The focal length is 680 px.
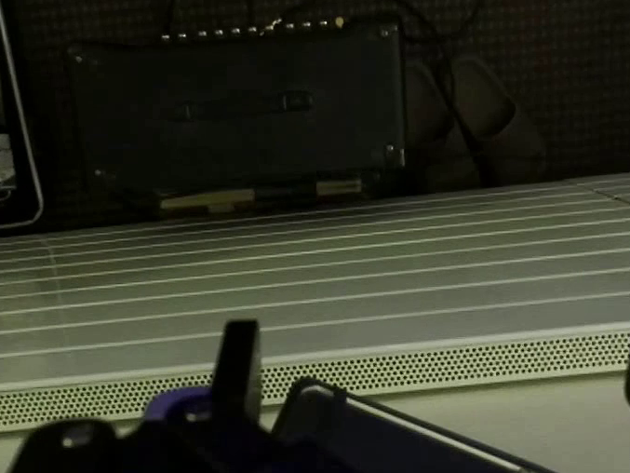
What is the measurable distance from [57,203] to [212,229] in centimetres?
42.3

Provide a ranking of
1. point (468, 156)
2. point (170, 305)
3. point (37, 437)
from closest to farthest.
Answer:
point (37, 437)
point (170, 305)
point (468, 156)

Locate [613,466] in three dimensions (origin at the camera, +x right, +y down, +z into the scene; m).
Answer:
(0.219, 0.169, 0.489)

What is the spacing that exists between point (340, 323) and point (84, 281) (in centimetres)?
41.3

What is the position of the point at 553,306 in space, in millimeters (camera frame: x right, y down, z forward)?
(209, 62, 594)

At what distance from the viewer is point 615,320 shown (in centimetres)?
54.4

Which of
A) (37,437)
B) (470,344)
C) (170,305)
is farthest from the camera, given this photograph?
(170,305)

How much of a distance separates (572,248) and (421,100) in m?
0.604

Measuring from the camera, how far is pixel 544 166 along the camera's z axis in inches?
52.85

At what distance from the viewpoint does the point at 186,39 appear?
97.6 centimetres

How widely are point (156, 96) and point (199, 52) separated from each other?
86 mm

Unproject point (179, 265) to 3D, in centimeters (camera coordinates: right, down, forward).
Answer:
(-17.9, 3.9, 89.9)

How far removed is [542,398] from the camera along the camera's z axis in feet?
1.779

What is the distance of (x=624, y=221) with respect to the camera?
884 mm

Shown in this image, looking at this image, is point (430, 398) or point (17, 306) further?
point (17, 306)

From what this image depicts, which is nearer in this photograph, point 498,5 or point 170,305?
point 170,305

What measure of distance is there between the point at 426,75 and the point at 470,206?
0.335 m

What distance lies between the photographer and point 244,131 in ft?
3.240

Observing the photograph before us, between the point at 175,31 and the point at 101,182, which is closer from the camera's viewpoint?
the point at 101,182

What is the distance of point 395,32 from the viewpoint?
96.0cm

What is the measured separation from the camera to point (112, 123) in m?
0.988

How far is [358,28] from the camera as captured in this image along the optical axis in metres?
0.963

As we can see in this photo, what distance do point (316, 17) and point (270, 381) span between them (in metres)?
0.959
